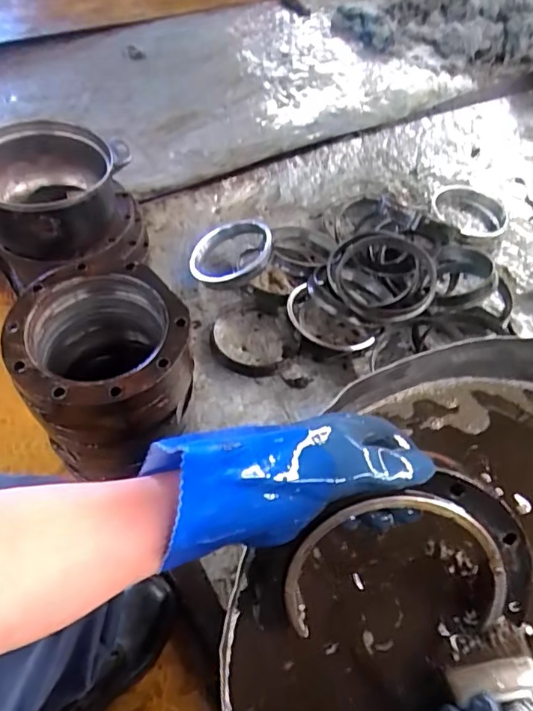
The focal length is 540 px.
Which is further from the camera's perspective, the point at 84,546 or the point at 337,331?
the point at 337,331

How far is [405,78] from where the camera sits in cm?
164.7

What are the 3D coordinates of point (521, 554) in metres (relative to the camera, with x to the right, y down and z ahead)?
(0.203, 0.159, 0.440)

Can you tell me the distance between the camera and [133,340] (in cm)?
81.2

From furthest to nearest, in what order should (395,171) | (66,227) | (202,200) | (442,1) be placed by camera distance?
(442,1) > (395,171) > (202,200) > (66,227)

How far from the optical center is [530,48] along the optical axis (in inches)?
66.29

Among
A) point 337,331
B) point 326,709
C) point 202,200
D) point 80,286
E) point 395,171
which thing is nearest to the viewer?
point 326,709

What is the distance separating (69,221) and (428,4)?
5.269 feet

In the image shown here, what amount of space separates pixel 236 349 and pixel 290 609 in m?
0.60

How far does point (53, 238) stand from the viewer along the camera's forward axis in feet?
2.86

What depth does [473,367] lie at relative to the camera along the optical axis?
0.59m

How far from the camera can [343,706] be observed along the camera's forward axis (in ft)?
1.41

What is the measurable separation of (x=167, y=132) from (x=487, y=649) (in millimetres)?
1355

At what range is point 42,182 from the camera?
987 mm

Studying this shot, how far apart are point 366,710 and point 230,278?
72.8cm

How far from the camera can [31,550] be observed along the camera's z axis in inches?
12.26

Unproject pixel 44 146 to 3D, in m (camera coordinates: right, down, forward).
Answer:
(-0.394, -0.371, 0.933)

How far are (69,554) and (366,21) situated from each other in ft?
6.21

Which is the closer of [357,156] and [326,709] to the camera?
[326,709]

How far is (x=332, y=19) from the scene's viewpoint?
1.74 m

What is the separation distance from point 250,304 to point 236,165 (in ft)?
1.52

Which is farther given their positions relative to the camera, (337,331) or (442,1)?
(442,1)

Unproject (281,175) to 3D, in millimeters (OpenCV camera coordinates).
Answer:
(34, -425, 1260)
